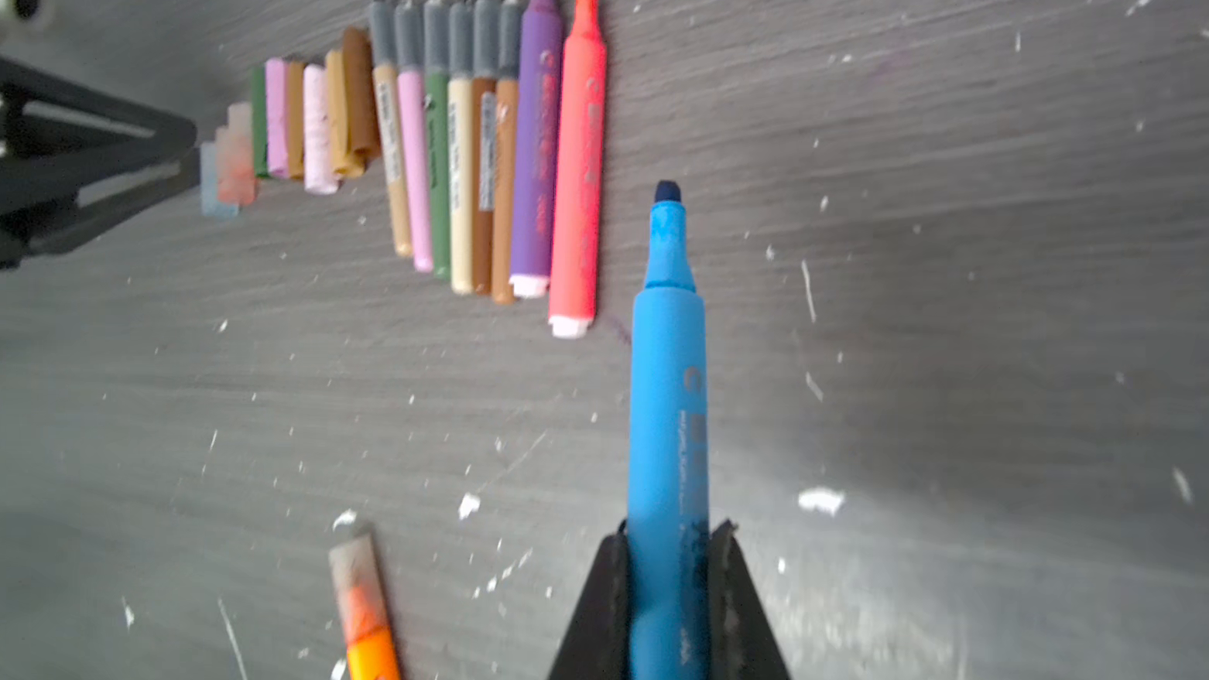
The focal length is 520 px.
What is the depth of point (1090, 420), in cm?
12.6
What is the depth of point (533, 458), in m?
0.19
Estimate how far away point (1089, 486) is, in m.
0.12
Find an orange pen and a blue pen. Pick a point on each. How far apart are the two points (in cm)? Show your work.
Orange pen: pixel (351, 560), depth ≈ 21.5 cm
Blue pen: pixel (666, 457), depth ≈ 8.9 cm
Difference in the image plane ≈ 15.5 cm
Depth difference = 21.5 - 8.9 = 12.6 cm
Distance = √(difference in the image plane² + depth difference²) = √(15.5² + 12.6²) = 20.0 cm
